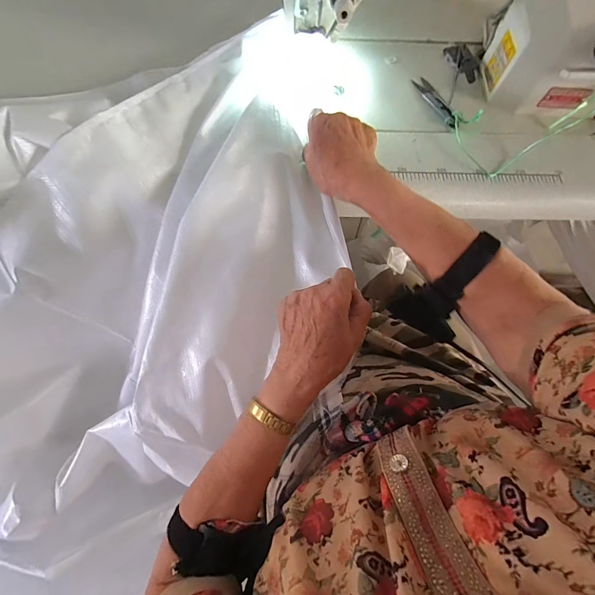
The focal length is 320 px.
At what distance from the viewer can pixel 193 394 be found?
338 millimetres

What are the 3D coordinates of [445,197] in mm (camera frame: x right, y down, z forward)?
(179, -121, 381)

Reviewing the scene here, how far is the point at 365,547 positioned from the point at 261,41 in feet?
1.763

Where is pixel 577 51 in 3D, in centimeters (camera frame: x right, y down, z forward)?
(30.4, -26.7, 34.3)

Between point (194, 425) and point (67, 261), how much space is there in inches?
9.44

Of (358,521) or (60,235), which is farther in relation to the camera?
(60,235)

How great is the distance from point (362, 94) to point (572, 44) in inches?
8.82

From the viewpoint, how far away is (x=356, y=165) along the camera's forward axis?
1.010 feet

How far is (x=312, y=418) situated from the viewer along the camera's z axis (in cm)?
37.6

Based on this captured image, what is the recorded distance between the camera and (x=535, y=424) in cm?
22.7

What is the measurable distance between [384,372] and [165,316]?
26.5 centimetres

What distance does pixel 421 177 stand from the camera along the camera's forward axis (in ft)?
1.261

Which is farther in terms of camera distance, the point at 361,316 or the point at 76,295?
the point at 76,295

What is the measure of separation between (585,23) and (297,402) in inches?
18.43

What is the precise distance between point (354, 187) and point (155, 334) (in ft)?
0.837

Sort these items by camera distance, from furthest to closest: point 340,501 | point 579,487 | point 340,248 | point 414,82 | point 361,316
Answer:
1. point 414,82
2. point 340,248
3. point 361,316
4. point 340,501
5. point 579,487

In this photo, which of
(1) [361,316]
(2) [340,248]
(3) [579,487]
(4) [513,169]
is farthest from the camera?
(4) [513,169]

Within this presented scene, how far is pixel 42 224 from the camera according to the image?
35.1 centimetres

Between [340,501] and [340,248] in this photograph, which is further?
[340,248]

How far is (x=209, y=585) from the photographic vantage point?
0.232 metres

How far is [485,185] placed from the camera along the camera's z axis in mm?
382

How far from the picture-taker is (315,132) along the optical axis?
324 millimetres

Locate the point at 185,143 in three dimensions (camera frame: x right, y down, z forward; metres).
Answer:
(-0.128, -0.176, 0.361)
